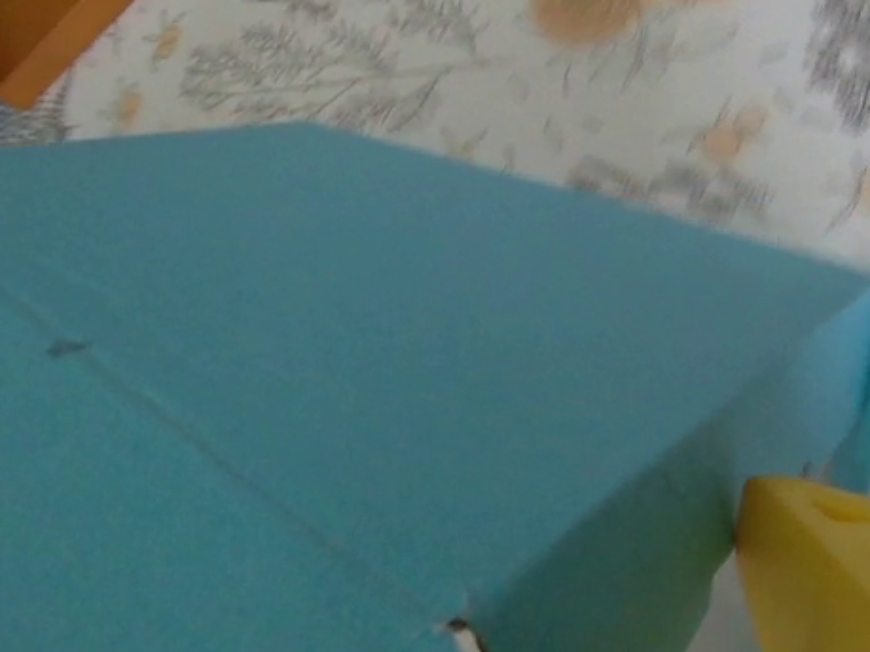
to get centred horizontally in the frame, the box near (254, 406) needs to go right.
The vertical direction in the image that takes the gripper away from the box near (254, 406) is down.
